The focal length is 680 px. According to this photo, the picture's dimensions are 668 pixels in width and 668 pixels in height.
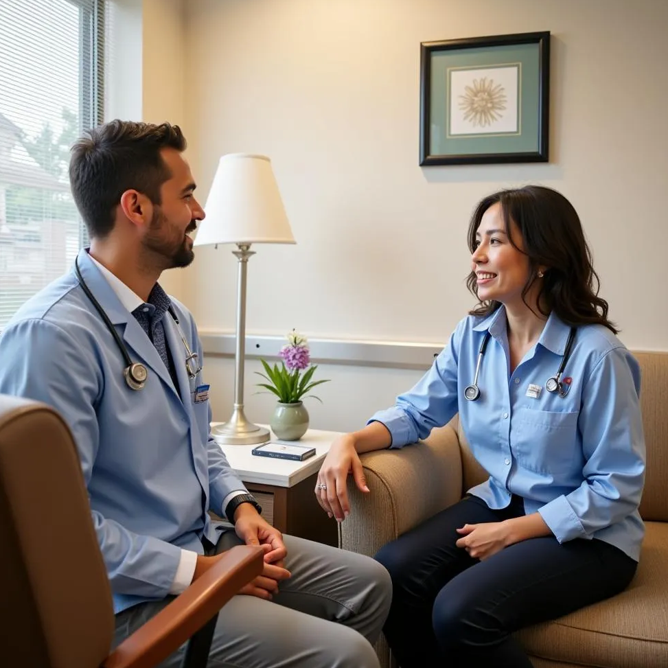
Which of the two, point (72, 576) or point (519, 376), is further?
point (519, 376)

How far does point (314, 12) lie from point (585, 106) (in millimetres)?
1112

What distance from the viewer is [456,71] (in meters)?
2.49

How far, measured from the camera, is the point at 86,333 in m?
1.23

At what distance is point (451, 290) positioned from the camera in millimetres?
2549

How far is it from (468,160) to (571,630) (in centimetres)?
163

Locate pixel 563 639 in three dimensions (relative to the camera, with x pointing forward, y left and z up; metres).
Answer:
(1.43, -0.48, -0.64)

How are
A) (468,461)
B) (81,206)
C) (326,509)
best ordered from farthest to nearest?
(468,461)
(326,509)
(81,206)

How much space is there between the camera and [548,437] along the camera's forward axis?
1.62 meters

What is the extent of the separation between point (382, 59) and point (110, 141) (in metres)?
1.50

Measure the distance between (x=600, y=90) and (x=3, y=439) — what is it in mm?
2269

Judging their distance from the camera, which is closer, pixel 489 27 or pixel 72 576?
pixel 72 576

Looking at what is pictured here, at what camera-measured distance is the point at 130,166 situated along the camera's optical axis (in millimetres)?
1408

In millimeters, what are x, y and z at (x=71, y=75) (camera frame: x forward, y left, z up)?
(2547, 986, 971)

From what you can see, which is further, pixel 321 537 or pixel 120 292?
pixel 321 537

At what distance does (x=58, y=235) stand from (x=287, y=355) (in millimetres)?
970

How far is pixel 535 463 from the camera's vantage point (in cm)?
166

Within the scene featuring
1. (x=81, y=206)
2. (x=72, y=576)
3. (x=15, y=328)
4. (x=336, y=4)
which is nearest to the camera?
(x=72, y=576)

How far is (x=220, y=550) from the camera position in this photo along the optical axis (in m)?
1.49

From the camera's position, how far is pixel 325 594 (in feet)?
4.88

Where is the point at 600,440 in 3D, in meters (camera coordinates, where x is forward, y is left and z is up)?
(1.56, -0.61, -0.24)

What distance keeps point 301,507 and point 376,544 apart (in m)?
0.50

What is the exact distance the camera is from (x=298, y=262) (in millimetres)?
2744
